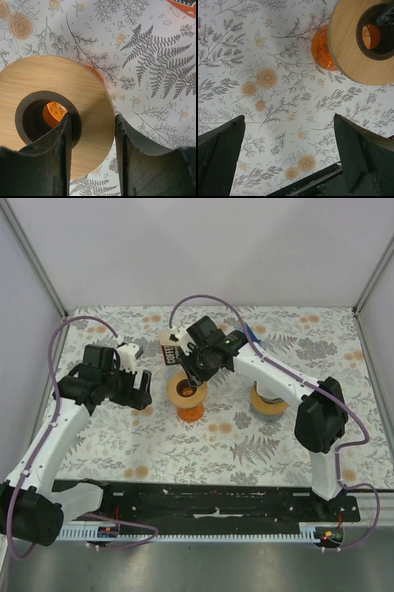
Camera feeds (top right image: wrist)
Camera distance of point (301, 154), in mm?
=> 343
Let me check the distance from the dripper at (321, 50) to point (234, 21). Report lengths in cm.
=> 16.9
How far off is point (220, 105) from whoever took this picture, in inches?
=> 11.7
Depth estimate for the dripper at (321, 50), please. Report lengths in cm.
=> 31.4
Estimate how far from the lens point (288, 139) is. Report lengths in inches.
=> 13.1
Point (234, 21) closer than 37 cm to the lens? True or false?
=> true
